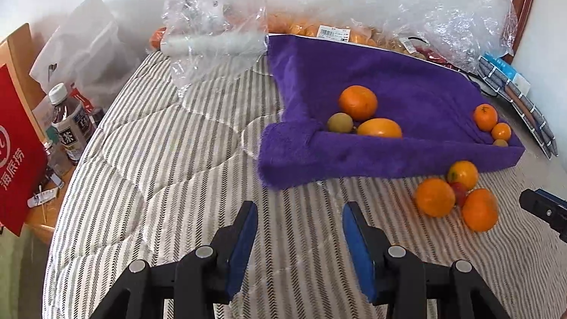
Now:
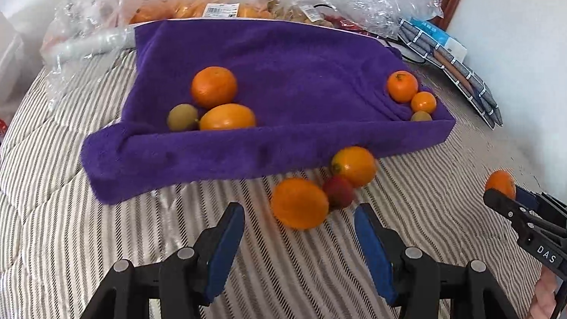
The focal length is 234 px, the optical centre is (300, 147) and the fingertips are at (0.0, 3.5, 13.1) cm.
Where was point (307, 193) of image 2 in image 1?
[443, 190]
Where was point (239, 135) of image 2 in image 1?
[398, 142]
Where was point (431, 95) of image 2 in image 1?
[508, 126]
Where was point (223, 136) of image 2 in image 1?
[388, 141]
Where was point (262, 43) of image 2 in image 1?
[374, 70]
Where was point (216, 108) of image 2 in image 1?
[372, 120]
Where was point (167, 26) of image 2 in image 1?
[299, 41]
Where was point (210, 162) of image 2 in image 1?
[370, 162]
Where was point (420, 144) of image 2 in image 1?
[500, 165]
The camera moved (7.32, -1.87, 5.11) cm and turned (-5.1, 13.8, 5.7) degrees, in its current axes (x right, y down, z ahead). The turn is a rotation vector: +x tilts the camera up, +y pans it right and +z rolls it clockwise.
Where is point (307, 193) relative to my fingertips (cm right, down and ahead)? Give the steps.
Same point in image 1: (443, 190)
Lens distortion: too large to triangulate
Depth by eye: about 13.8 cm
Right of the camera = (x - centre x) * depth / focal length = (307 - 300) * 13.8 / 234 = 0.4 cm
Down from the camera = (y - centre y) * depth / focal length = (193 - 147) * 13.8 / 234 = 2.7 cm
Offset = (right, down, depth) - fingertips = (0.4, 2.7, 13.8) - (0.0, 3.5, 13.1) = (0.4, -0.8, 0.7) cm
Between the fingers? maybe
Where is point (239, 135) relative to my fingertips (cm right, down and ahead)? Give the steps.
Same point in image 1: (398, 142)
Lens distortion: too large to triangulate
Depth by eye: about 14.2 cm
Right of the camera = (x - centre x) * depth / focal length = (239 - 300) * 14.2 / 234 = -3.7 cm
Down from the camera = (y - centre y) * depth / focal length = (135 - 147) * 14.2 / 234 = -0.7 cm
Offset = (right, down, depth) - fingertips = (-3.7, -0.7, 14.2) - (0.0, 3.5, 13.1) = (-3.7, -4.2, 1.1) cm
Between the fingers? no
